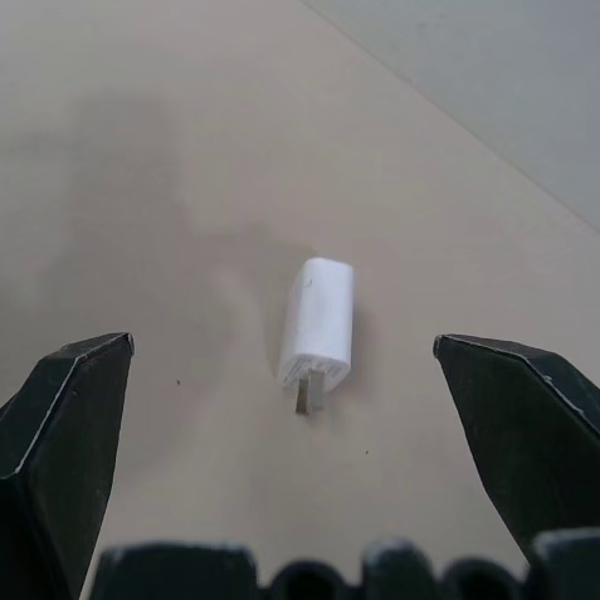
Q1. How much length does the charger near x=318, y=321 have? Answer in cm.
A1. Roughly 7.1 centimetres

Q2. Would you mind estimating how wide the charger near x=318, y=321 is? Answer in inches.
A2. Roughly 1.2 inches

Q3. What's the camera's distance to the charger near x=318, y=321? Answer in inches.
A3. Roughly 8.3 inches

